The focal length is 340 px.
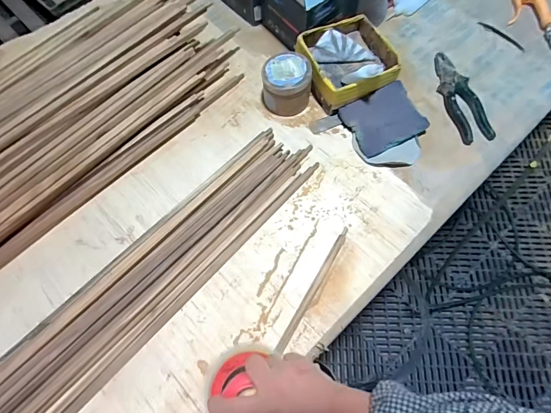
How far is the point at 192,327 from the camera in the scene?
479mm

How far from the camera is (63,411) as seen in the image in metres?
0.440

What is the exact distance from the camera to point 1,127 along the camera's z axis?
0.502 m

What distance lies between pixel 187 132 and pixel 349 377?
0.904 metres

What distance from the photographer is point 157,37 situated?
1.861 ft

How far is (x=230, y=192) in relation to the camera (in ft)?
1.755

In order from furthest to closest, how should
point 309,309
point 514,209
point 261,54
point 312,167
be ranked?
1. point 514,209
2. point 261,54
3. point 312,167
4. point 309,309

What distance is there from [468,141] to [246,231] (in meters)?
0.400

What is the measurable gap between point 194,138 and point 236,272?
0.807ft

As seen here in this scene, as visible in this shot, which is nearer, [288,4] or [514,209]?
[288,4]

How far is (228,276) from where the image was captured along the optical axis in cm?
50.4

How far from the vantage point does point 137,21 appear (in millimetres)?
571

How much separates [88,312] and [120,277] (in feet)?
0.197

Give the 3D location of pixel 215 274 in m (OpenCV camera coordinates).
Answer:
(-0.090, 0.103, 0.506)

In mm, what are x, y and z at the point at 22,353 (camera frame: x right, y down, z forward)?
(-339, 198, 453)

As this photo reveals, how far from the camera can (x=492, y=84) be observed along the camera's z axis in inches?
24.22

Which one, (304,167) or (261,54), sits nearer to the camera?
(304,167)

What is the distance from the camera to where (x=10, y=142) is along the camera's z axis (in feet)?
1.632

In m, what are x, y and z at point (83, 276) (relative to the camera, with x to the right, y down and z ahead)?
(-0.287, 0.105, 0.505)

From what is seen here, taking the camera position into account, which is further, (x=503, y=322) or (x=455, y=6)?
(x=503, y=322)

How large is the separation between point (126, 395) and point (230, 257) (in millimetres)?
227

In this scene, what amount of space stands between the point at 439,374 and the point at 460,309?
0.220 meters

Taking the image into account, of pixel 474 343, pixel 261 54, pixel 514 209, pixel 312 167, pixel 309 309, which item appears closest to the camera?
pixel 309 309
